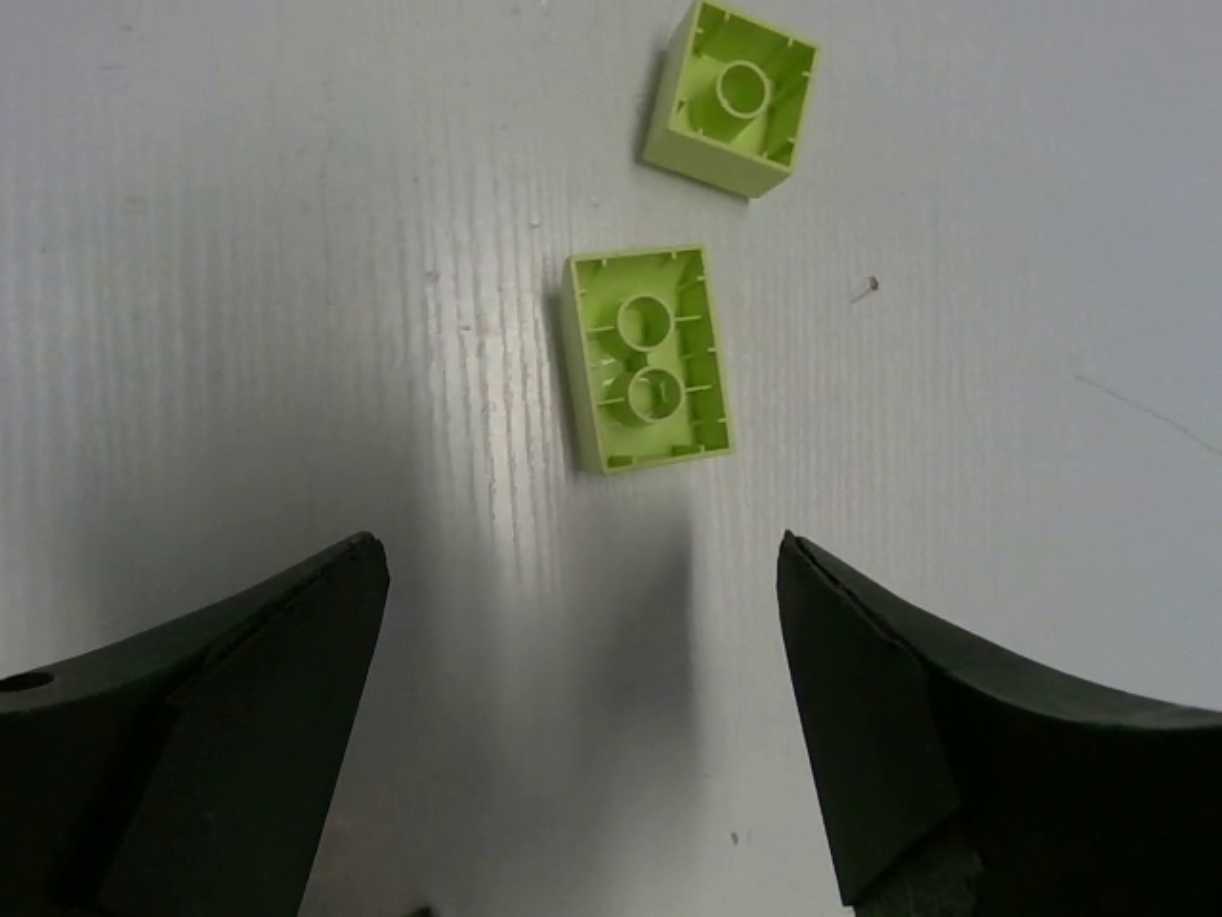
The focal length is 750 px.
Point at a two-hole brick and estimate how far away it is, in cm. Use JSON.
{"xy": [650, 356], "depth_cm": 16.9}
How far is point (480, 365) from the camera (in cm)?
17.7
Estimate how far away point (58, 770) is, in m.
0.062
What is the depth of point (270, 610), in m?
0.102
